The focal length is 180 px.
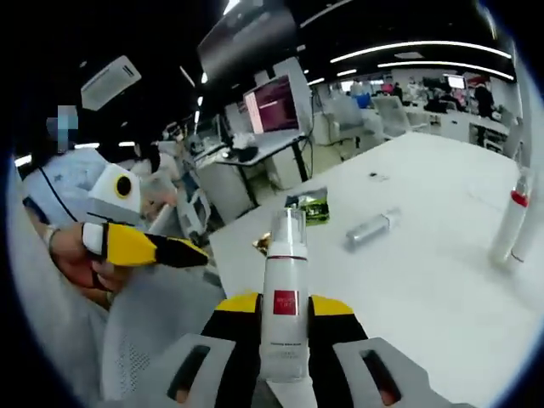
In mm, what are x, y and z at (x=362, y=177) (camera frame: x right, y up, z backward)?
(235, 107, -491)

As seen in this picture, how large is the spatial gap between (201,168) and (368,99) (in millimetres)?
2598

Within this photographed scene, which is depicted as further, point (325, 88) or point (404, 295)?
point (325, 88)

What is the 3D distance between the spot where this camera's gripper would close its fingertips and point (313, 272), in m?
0.16

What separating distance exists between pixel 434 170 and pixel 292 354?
23.92 inches

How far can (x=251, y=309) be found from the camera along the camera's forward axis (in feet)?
0.27

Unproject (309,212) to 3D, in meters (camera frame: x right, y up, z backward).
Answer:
(0.062, 0.003, -0.420)

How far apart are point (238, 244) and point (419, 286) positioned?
36.8cm

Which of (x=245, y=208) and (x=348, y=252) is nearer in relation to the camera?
(x=348, y=252)

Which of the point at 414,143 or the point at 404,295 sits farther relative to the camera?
the point at 414,143

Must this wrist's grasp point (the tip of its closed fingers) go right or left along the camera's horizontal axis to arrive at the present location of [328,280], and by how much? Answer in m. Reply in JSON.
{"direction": "right", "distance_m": 0.058}

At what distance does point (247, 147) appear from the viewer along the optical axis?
1.817 feet

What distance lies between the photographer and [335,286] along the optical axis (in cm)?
24.3

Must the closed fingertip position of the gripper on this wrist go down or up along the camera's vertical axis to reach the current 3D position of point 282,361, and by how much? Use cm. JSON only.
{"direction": "down", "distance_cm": 2.2}

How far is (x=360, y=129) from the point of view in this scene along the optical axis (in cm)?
229.3

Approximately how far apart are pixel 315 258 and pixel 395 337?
18.8cm

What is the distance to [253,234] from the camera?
1.375ft

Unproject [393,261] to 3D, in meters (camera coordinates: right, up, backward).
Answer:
(0.174, -0.076, -0.237)

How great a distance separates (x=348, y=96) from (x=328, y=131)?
2.889 ft

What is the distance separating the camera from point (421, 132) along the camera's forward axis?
131.0 cm

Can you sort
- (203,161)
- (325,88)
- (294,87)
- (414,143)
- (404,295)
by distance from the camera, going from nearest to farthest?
(404,295), (294,87), (414,143), (203,161), (325,88)

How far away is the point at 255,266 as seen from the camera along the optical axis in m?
0.33

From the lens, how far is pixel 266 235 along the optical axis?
40.1cm

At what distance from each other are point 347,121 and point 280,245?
2748 mm

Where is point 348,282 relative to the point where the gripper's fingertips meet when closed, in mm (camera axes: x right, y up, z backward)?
(86, -47, -112)

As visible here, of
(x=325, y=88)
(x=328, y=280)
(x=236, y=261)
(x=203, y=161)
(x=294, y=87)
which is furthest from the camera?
(x=325, y=88)

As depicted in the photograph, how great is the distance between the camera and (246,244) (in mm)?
393
